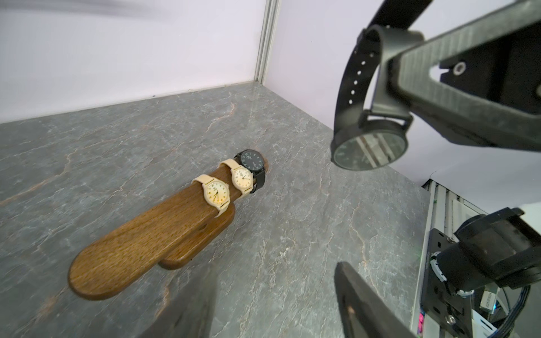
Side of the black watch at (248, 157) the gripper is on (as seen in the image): right
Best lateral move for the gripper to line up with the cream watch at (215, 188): left.
